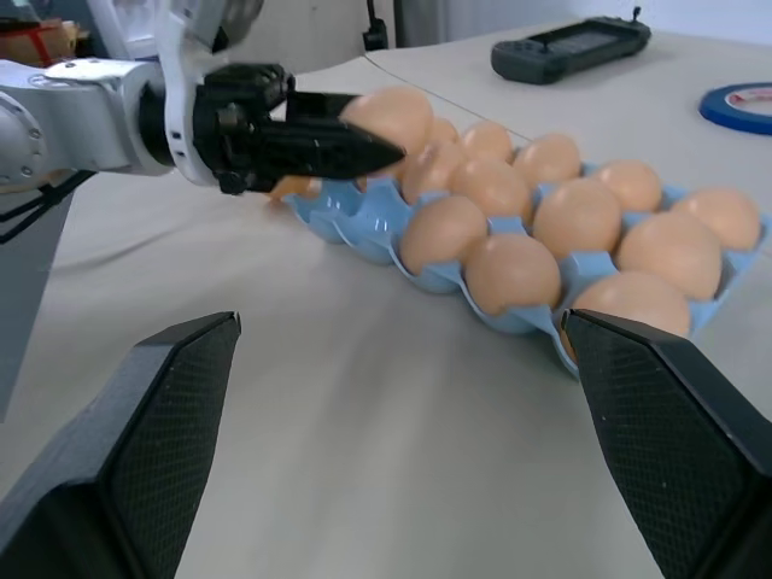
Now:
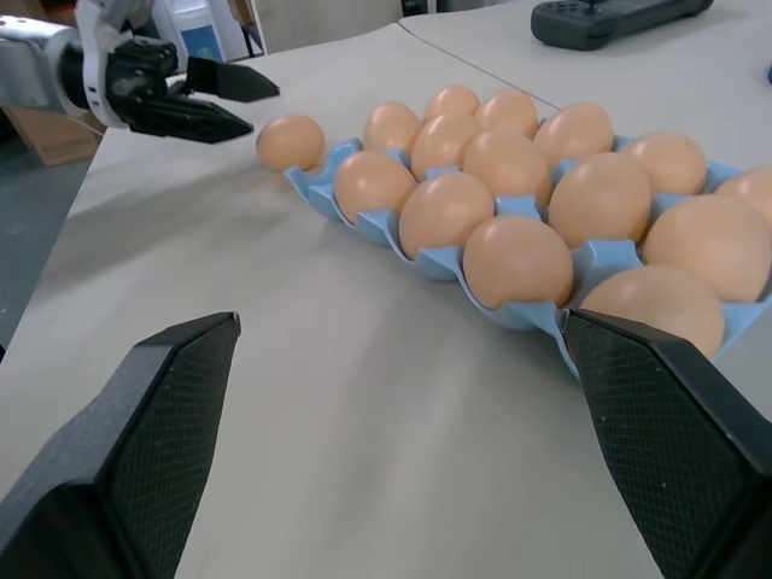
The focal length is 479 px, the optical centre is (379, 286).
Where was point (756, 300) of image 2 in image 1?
[713, 298]
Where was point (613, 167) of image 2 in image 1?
[586, 190]
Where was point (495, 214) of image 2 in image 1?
[488, 232]
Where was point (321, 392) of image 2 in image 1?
[342, 397]
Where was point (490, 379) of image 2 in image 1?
[494, 377]
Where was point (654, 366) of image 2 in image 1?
on the gripper
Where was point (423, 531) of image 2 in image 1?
[453, 510]
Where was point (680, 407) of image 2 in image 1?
on the gripper
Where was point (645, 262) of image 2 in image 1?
[620, 269]
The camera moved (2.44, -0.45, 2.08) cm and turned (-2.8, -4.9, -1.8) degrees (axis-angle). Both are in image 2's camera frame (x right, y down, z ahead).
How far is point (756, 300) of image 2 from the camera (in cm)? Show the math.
In image 1: (713, 298)
Lens distortion: small
With the camera's turn undone = (713, 298) rotated by (2.8, 4.9, 1.8) degrees = (777, 286)
Shift in x = 777 - 756 = 21 px
Pixels from centre = 777 - 379 = 398 px
Depth = (focal length * move right - pixels from centre * move ahead) / shift = (479 * 2.44 - 398 * 2.08) / 21 = (1168.76 - 827.84) / 21 = 340.92 / 21 = 16.2 cm
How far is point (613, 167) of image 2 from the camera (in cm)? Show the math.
In image 1: (586, 190)
Lens distortion: small
With the camera's turn undone = (586, 190) rotated by (2.8, 4.9, 1.8) degrees = (643, 168)
Shift in x = 643 - 613 = 30 px
Pixels from centre = 643 - 379 = 264 px
Depth = (focal length * move right - pixels from centre * move ahead) / shift = (479 * 2.44 - 264 * 2.08) / 30 = (1168.76 - 549.12) / 30 = 619.64 / 30 = 20.7 cm
